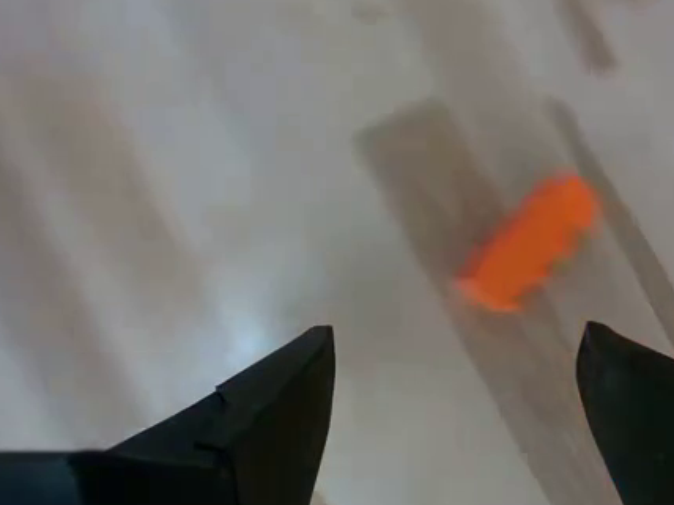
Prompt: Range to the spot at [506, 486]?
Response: About 224 mm.

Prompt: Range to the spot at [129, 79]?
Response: About 241 mm.

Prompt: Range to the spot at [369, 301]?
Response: About 232 mm.

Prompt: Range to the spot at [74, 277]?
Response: About 235 mm.

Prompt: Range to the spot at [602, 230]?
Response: About 232 mm.

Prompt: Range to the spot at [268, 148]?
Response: About 238 mm.

